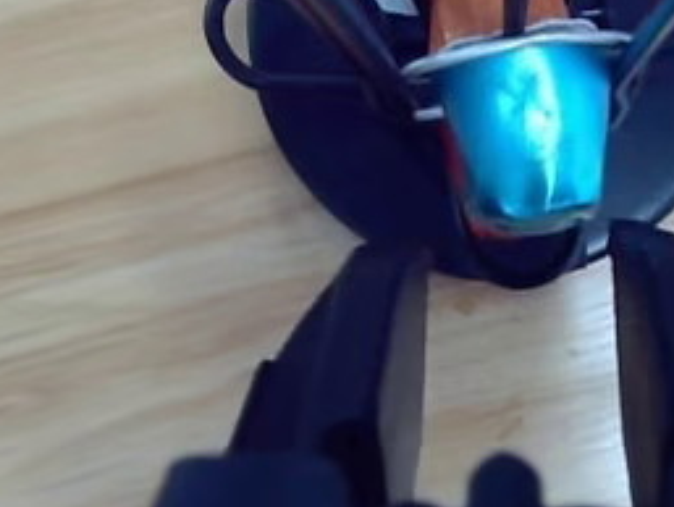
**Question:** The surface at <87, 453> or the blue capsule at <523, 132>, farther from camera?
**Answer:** the surface at <87, 453>

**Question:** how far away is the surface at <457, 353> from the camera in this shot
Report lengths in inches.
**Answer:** around 7.0 inches

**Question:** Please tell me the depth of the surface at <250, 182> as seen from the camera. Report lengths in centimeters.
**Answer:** around 18.8 centimeters

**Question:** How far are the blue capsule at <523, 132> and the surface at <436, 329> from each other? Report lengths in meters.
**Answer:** around 0.076 meters

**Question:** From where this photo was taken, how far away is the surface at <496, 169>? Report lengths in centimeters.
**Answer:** around 11.5 centimeters

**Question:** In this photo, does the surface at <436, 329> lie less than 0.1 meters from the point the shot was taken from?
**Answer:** no

